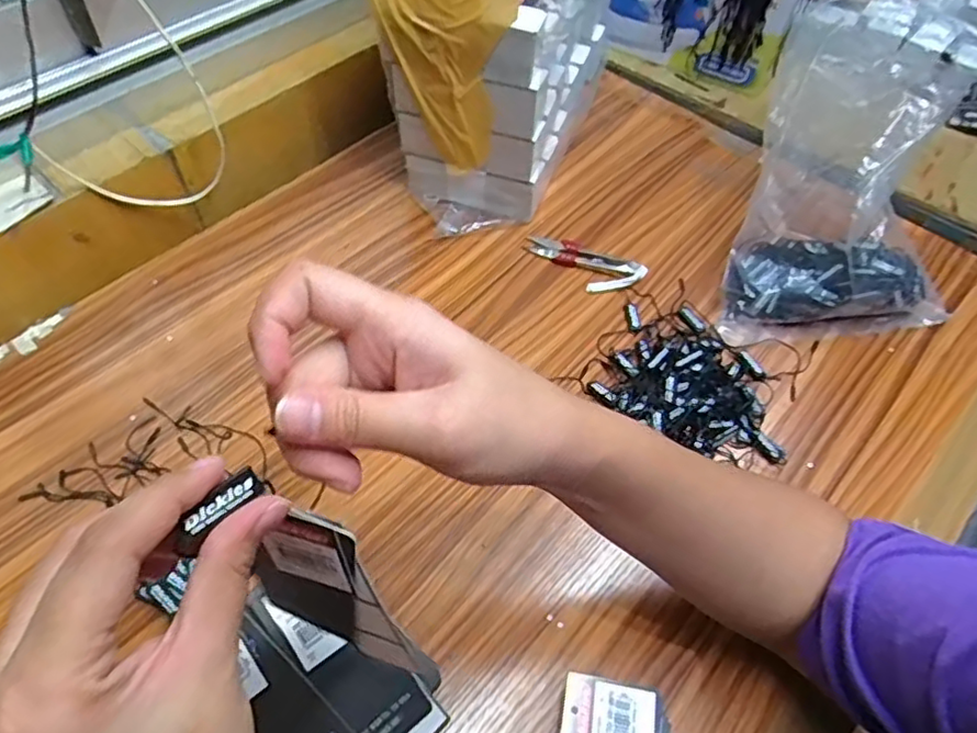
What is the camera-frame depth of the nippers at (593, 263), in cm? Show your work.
Opposite edges: (523, 247), (640, 280)
Actual size across the line of sight ≈ 10.7 cm
Size in the image = √((640 − 523)² + (280 − 247)²) = 122 px
Focal length ≈ 650 px
Distance from the camera = focal length × actual size / size in the image = 650 × 10.7 / 122 = 57.0 cm
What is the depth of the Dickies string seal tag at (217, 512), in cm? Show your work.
Opposite edges: (170, 552), (257, 475)
Actual size across the line of sight ≈ 3.5 cm
Size in the image = √((257 − 170)² + (552 − 475)²) = 116 px
Distance from the camera = focal length × actual size / size in the image = 650 × 3.5 / 116 = 19.6 cm
